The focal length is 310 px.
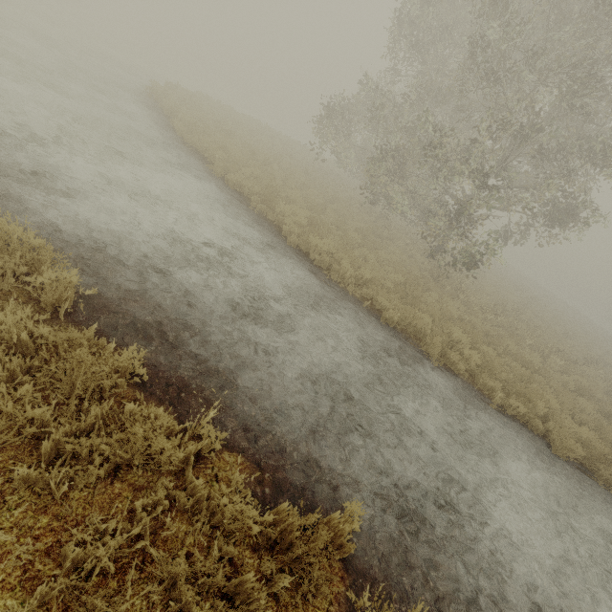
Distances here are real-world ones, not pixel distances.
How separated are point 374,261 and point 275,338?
6683 millimetres

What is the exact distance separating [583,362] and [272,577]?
1819 centimetres

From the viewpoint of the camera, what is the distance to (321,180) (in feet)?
66.4

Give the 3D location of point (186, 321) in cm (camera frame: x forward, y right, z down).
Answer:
(499, -194, 26)

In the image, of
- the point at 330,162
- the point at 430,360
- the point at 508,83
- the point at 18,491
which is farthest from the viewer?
the point at 330,162

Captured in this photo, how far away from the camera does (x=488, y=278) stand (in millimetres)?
23734

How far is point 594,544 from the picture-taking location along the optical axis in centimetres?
582

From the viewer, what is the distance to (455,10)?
14250mm

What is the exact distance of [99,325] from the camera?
4.10 metres

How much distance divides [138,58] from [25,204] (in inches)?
1175

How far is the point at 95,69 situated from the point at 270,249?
50.1 feet

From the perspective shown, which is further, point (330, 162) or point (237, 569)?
point (330, 162)

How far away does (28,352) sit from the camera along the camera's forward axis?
331 centimetres

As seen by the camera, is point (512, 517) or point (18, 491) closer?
point (18, 491)

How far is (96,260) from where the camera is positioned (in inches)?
198

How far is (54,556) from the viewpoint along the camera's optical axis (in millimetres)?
2336

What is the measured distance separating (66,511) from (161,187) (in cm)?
815

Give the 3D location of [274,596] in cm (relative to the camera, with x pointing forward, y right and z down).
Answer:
(280, -28, 265)

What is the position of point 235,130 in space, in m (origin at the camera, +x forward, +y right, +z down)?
(19.52, -4.48, -11.19)

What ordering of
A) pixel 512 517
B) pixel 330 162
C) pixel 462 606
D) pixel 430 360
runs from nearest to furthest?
pixel 462 606 → pixel 512 517 → pixel 430 360 → pixel 330 162

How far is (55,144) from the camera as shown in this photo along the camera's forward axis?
752 cm

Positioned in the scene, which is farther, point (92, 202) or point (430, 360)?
point (430, 360)
